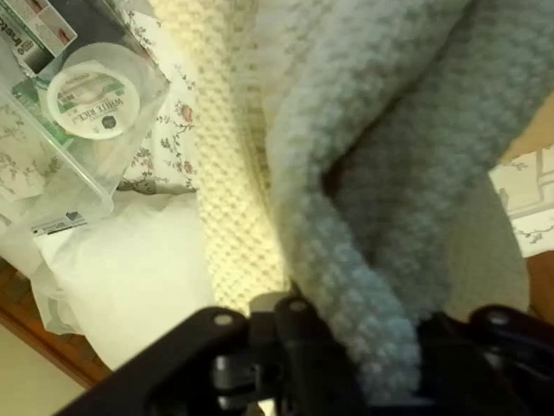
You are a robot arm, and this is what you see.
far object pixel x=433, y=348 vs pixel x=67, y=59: pixel x=67, y=59
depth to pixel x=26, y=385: 1258 millimetres
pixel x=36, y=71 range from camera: 719 millimetres
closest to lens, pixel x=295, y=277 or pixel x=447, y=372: pixel x=447, y=372
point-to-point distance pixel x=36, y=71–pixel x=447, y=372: 758 millimetres
